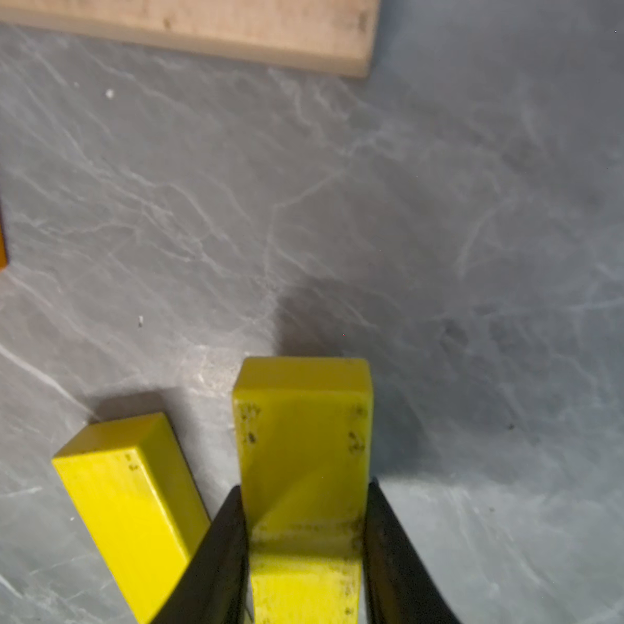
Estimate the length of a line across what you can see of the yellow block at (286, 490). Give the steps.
True span ≈ 2.8 cm
Edge pixels: (242, 490), (366, 490)
Span in the image = 366 - 242 = 124 px
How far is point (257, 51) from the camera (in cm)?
6.5
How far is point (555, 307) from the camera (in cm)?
8.2
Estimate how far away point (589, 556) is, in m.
0.102
